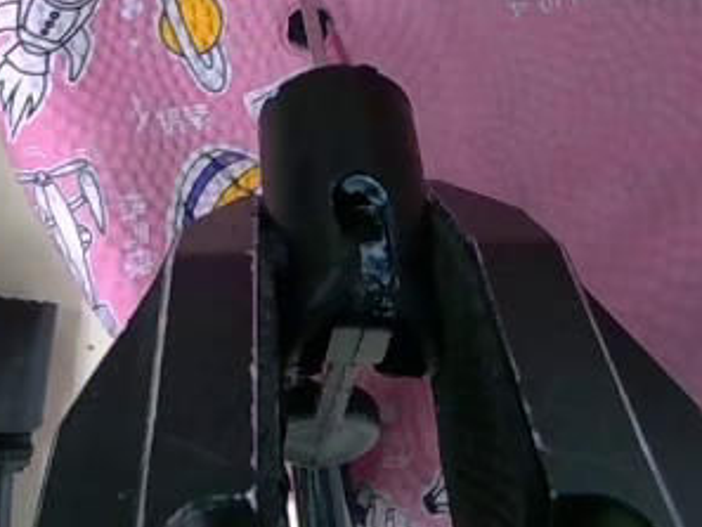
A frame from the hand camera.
measured depth of the hose at <336, 171>: 9.1 centimeters
depth reading for the surface at <332, 417>: 9.6 centimeters
farther from viewpoint the surface at <81, 504> vs the surface at <216, 116>: the surface at <216, 116>
the surface at <492, 93> depth estimate: 11.4 centimeters
